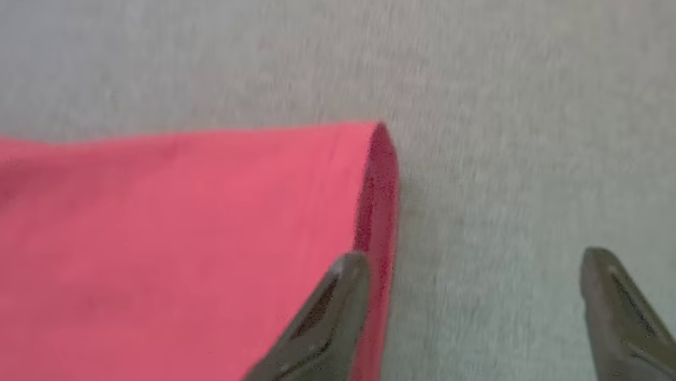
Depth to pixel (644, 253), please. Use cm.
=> 16.0 cm.
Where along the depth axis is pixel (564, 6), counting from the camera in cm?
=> 22.1 cm.
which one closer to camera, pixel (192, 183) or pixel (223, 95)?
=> Pixel (192, 183).
